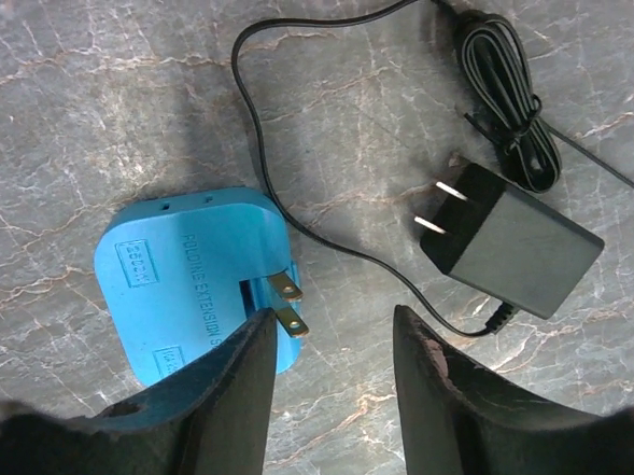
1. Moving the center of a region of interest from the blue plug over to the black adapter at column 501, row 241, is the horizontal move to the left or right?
right
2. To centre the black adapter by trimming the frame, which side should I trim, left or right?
left
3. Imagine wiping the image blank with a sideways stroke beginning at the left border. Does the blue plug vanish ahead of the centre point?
yes
